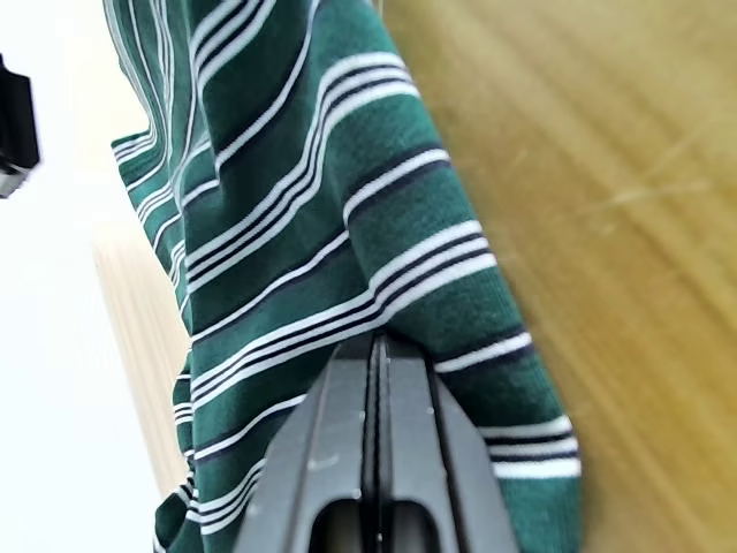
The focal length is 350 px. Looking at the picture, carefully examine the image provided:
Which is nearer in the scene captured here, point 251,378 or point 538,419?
point 538,419

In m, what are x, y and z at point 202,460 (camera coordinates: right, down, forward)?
(-0.061, 0.056, 0.123)

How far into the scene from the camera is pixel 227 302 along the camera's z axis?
0.12 metres

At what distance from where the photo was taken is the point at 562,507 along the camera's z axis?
0.07 meters

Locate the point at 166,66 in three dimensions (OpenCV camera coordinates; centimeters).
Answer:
(-8.5, -9.6, 14.2)

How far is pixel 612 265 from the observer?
0.232ft

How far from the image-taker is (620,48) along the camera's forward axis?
64 millimetres

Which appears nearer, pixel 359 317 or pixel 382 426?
pixel 382 426

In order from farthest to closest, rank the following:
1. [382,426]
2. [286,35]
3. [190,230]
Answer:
[190,230]
[286,35]
[382,426]

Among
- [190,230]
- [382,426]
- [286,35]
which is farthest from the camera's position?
[190,230]

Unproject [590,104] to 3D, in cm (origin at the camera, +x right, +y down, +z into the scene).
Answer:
(4.3, -3.9, 6.9)

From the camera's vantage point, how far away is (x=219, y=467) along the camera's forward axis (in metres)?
0.12

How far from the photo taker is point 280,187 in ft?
0.34

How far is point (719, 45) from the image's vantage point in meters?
0.06

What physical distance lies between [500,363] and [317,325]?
0.173 ft

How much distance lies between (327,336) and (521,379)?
5.3cm

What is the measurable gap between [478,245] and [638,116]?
1.43 inches

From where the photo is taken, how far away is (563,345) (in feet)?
0.26

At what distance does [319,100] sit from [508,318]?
0.213 ft

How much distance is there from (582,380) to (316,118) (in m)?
0.09

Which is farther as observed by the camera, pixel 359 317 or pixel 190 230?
pixel 190 230

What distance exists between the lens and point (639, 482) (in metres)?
0.07

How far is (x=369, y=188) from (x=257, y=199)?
0.170 ft
